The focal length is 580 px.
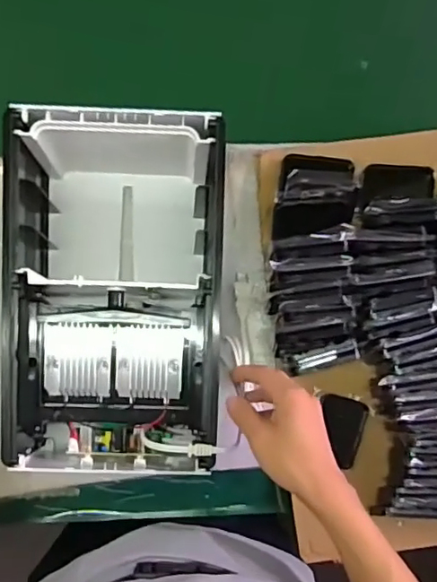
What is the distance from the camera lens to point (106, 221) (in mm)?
710

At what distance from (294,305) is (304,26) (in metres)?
0.507

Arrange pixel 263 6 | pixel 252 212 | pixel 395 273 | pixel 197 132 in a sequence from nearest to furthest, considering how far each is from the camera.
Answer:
1. pixel 197 132
2. pixel 395 273
3. pixel 252 212
4. pixel 263 6

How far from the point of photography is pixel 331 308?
2.119 ft

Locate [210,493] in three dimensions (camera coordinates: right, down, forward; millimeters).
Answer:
(-10, 251, 687)

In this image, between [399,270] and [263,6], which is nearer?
[399,270]

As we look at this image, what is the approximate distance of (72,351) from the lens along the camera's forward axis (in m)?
0.582

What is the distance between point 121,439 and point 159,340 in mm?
112

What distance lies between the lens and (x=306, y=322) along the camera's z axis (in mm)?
651

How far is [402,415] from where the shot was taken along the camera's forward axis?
64.0 centimetres

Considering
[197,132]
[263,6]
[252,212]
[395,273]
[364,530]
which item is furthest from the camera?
[263,6]

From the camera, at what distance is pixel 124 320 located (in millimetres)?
585

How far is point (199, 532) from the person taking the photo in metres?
0.493

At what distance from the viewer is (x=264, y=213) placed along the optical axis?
0.717 m

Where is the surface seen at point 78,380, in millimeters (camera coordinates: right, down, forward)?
(-144, 93, 584)

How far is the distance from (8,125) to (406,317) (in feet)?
1.463

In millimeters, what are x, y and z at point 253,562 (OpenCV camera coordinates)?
(31, 237, 475)

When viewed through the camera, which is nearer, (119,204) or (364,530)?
(364,530)

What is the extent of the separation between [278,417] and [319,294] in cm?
18.5

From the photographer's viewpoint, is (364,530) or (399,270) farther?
(399,270)

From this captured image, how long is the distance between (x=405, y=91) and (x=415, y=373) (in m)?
0.445

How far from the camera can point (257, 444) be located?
0.494 metres

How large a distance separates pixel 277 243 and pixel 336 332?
118 millimetres
